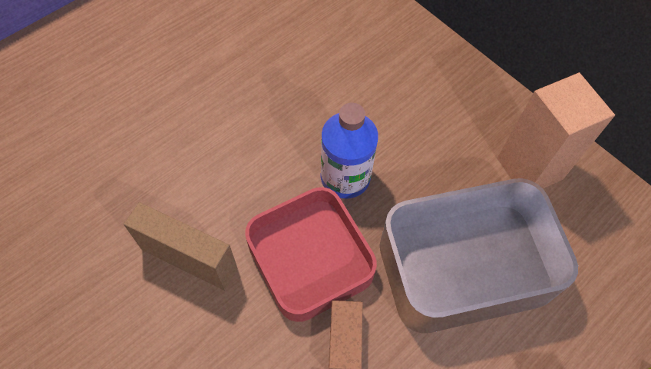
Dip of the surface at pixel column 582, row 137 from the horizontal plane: 90 deg
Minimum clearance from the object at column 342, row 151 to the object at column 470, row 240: 6.1 cm
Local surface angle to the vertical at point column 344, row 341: 90 deg
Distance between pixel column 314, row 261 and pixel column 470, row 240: 20.6 cm
